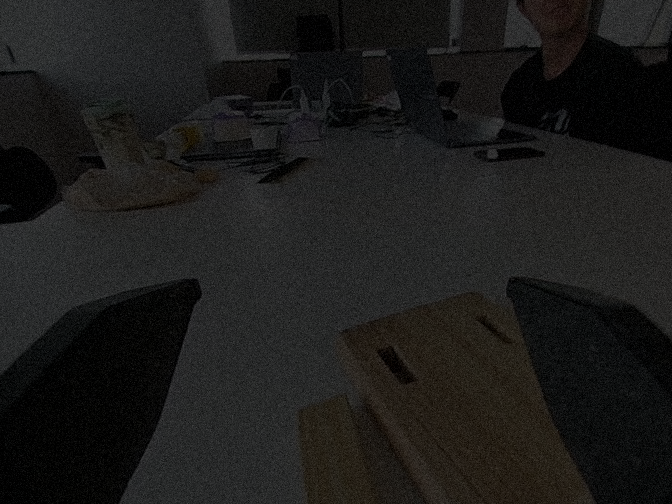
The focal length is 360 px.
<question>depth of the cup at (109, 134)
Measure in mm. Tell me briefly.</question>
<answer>Maybe 692 millimeters.</answer>
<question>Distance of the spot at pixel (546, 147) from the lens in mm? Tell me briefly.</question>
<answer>Depth: 840 millimeters.</answer>
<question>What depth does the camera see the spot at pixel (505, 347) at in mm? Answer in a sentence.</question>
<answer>I'd estimate 236 millimeters.</answer>
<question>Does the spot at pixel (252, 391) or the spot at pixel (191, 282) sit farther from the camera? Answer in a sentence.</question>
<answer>The spot at pixel (252, 391), it's more distant.</answer>
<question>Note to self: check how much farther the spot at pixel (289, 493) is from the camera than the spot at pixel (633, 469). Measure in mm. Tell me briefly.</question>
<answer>135 millimeters behind.</answer>
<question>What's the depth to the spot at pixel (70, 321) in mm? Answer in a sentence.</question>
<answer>It's about 65 millimeters away.</answer>
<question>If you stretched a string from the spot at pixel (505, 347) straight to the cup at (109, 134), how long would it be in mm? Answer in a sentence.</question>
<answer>That's roughly 762 millimeters.</answer>
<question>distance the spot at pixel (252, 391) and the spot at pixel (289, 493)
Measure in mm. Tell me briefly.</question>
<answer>About 81 millimeters apart.</answer>
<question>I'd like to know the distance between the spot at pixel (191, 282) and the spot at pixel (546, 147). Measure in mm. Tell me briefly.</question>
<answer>Somewhere around 946 millimeters.</answer>
